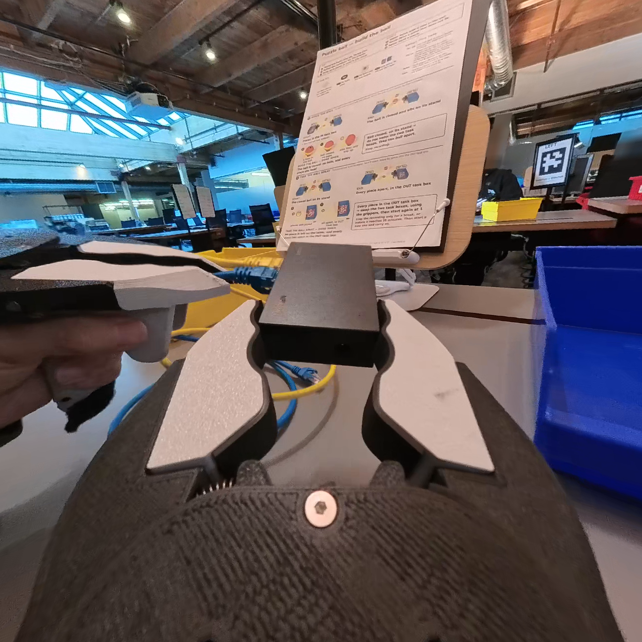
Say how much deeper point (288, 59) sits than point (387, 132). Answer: 444 centimetres
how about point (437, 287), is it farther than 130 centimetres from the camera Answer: no
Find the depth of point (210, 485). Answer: 6 centimetres
